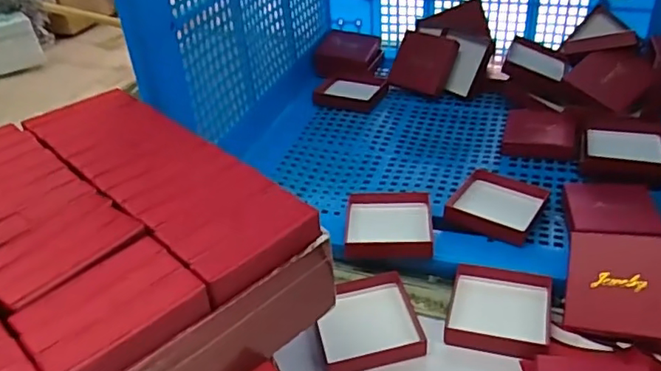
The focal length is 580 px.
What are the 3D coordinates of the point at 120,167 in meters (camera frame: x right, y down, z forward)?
(-0.158, -0.014, 0.450)

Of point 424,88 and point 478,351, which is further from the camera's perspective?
point 424,88

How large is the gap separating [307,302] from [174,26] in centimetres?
32.9

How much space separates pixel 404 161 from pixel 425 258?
0.645ft

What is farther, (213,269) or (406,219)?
(406,219)

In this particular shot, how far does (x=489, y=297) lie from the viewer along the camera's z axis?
0.55 metres

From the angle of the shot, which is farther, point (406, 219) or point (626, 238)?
point (406, 219)

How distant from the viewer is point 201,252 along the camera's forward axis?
14.15 inches

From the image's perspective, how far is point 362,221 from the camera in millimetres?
620

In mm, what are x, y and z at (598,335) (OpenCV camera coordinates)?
(237, 133, 493)

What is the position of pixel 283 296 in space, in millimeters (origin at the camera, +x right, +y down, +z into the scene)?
(-31, 75, 387)

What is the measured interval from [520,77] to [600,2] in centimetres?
18.7

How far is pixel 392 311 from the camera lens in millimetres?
545

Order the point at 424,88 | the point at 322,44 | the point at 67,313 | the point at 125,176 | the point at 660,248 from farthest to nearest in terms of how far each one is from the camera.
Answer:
the point at 322,44, the point at 424,88, the point at 660,248, the point at 125,176, the point at 67,313

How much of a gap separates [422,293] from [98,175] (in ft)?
1.04

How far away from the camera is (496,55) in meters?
0.93

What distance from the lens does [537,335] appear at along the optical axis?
0.51 m

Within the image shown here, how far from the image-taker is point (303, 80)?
0.90 meters

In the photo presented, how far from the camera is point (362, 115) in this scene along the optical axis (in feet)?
2.78

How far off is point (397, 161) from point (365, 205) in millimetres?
126

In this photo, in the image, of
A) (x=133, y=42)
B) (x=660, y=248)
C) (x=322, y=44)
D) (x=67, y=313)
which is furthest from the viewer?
(x=322, y=44)

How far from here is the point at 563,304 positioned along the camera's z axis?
51.4 centimetres

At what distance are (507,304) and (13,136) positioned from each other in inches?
18.06
